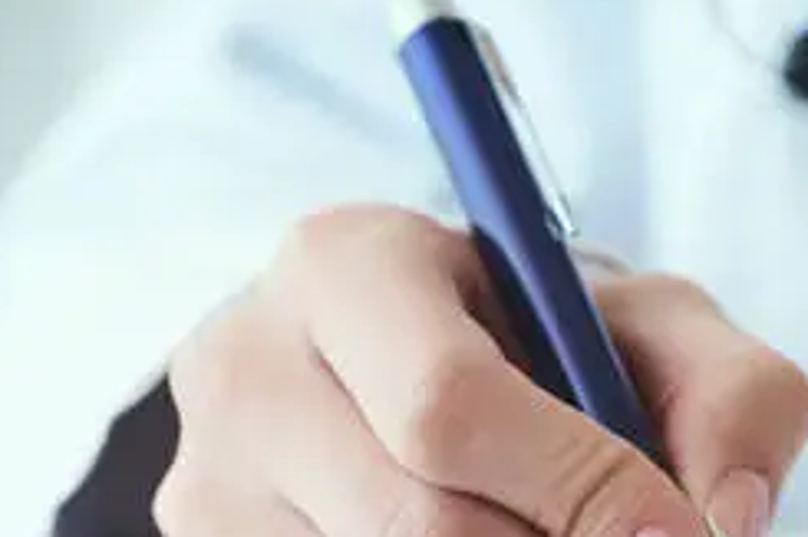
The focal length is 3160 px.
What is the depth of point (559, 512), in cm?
52.5
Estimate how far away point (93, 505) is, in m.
0.695
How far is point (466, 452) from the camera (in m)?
0.529
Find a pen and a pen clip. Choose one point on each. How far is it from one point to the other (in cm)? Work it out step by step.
Pen: at (526, 238), depth ≈ 56.8 cm
Pen clip: at (526, 136), depth ≈ 58.7 cm
Gap in the image plane ≈ 2.1 cm
Depth gap = 58.7 - 56.8 = 1.9 cm
Distance = √(gap in the image plane² + depth gap²) = √(2.1² + 1.9²) = 2.8 cm
